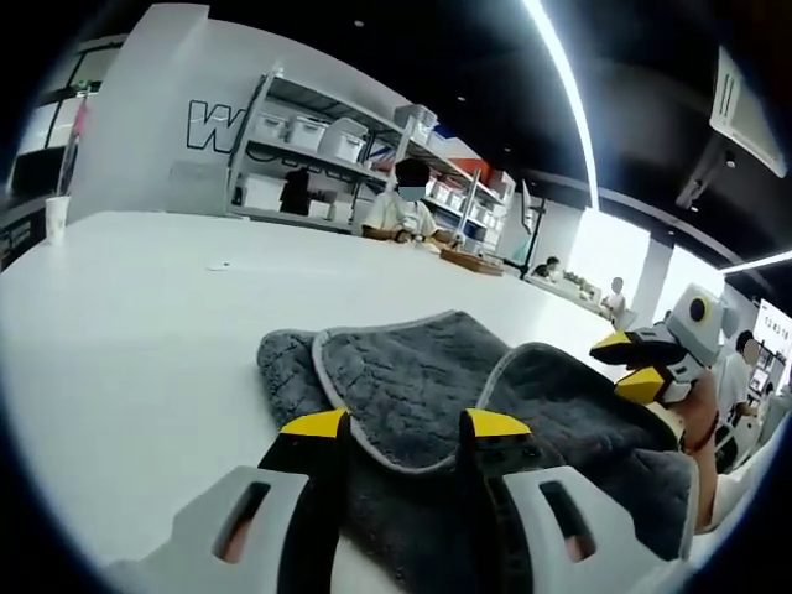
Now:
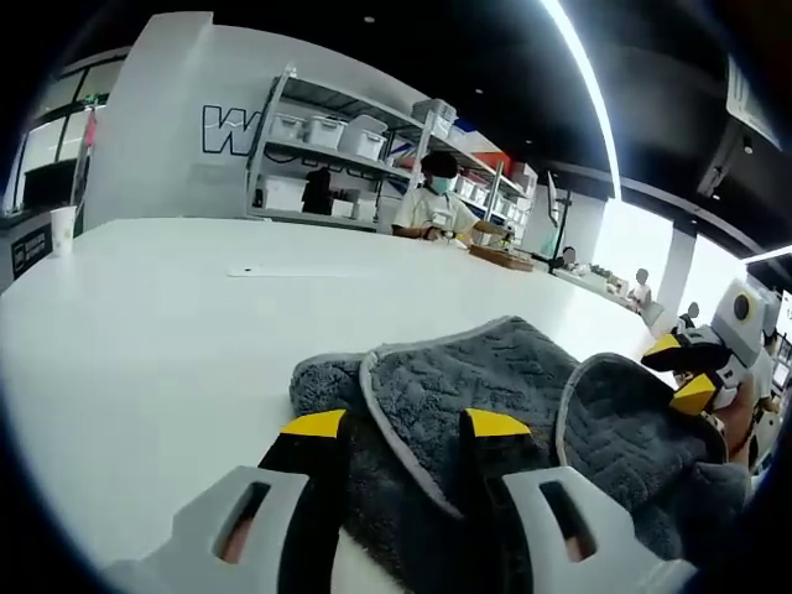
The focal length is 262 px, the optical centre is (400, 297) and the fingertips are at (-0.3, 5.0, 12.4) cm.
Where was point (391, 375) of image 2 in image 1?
[338, 350]
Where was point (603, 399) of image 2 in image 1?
[532, 382]
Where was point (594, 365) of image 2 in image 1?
[524, 353]
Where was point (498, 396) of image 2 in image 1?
[428, 373]
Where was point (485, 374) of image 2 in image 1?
[422, 356]
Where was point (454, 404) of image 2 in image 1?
[390, 376]
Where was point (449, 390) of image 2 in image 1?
[387, 365]
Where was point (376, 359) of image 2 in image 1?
[327, 337]
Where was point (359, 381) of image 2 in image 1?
[311, 352]
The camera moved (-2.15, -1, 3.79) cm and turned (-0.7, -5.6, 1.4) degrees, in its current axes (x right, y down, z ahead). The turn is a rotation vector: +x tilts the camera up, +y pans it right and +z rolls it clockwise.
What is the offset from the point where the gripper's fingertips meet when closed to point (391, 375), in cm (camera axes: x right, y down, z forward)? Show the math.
Same point in image 1: (338, 350)
Lens distortion: small
With the camera's turn undone = (338, 350) rotated by (0.7, 5.6, -1.4) degrees = (366, 347)
Disparity in y = 347 - 375 = -28 px
Pixels from centre = 347 - 297 = 50 px
Depth = (focal length * move down - pixels from centre * move ahead) / disparity = (262 * (-1) - 50 * 3.79) / (-28) = (-262 - 189.5) / (-28) = -451.5 / (-28) = 16.1 cm
Right of the camera ~ -0.6 cm
Down from the camera ~ 5.0 cm
From the fingertips = (right, down, depth) - fingertips = (-0.6, 5.0, 16.1) - (-0.3, 5.0, 12.4) = (-0.3, 0.0, 3.7) cm
If I closed now, would that point be between the fingertips? no
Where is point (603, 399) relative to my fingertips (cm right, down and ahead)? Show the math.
Same point in image 1: (532, 382)
Lens distortion: too large to triangulate
Estimated depth ~ 13.8 cm
Right of the camera ~ 14.9 cm
Down from the camera ~ 7.5 cm
From the fingertips = (right, down, depth) - fingertips = (14.9, 7.5, 13.8) - (-0.3, 5.0, 12.4) = (15.2, 2.5, 1.4) cm
If I closed now, would that point be between the fingertips? no
